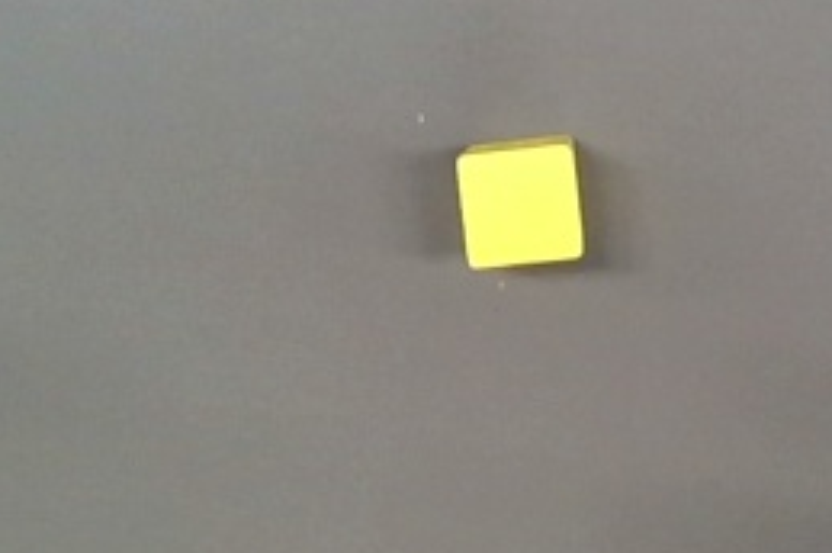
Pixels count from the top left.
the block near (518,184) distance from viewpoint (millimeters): 524
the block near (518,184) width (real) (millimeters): 50
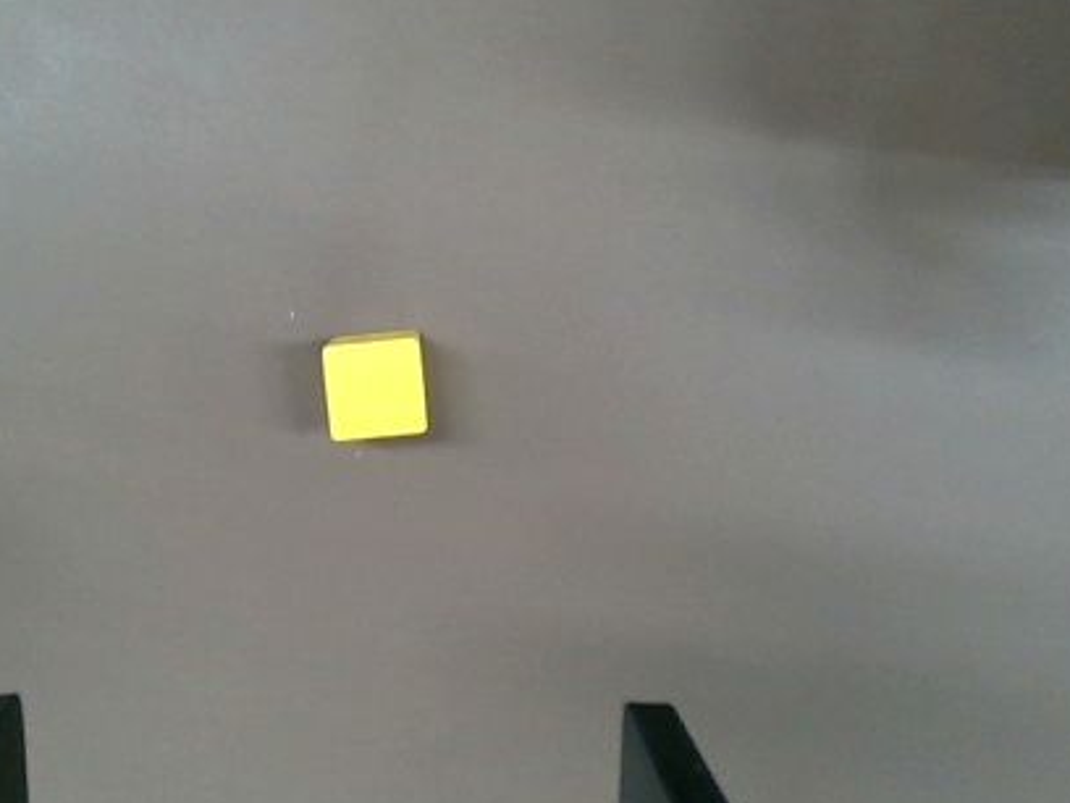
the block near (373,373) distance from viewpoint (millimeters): 514
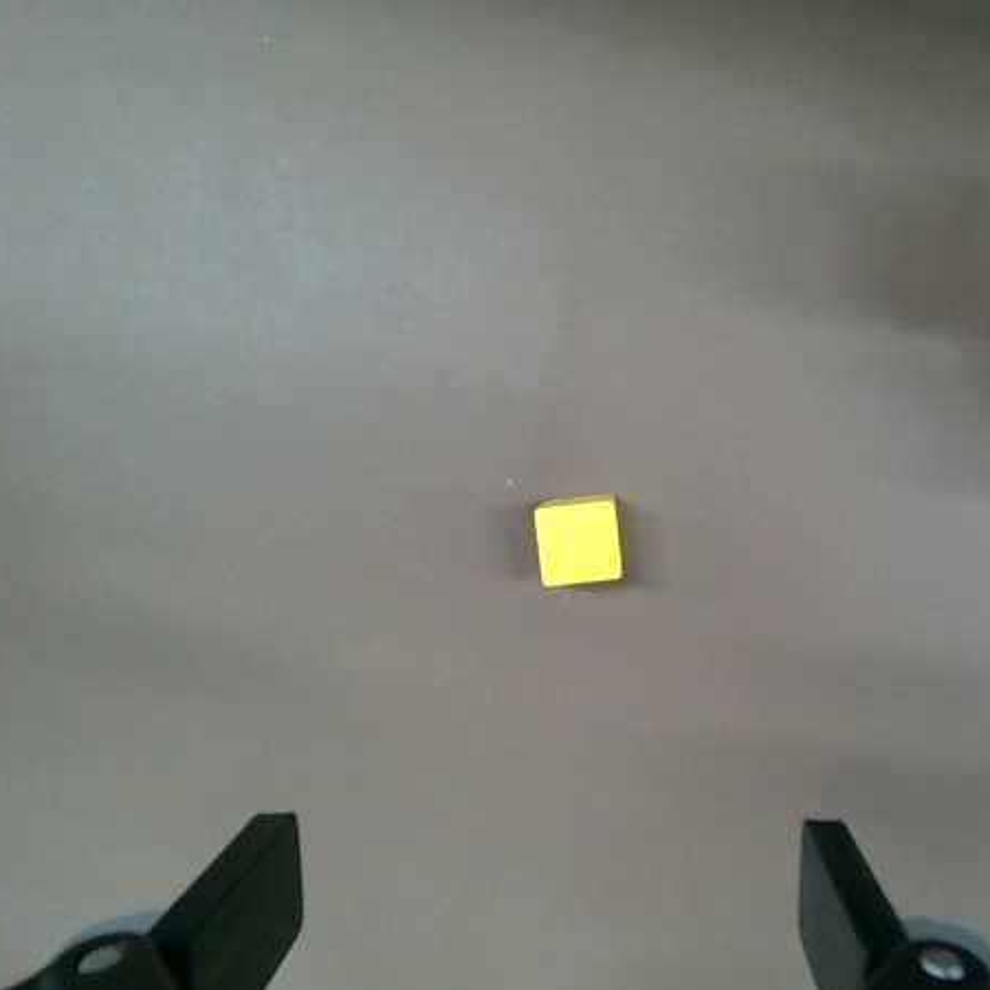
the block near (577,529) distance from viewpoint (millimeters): 521
